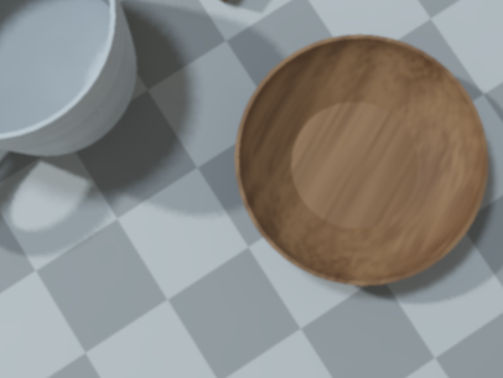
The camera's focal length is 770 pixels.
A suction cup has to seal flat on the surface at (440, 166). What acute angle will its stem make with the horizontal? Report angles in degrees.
53
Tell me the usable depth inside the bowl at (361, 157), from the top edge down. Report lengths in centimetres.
2.1
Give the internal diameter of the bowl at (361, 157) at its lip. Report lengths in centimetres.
9.3
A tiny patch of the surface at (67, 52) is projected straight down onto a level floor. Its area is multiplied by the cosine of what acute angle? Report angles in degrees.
0
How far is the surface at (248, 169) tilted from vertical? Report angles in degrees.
36
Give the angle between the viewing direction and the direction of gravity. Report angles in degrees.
5
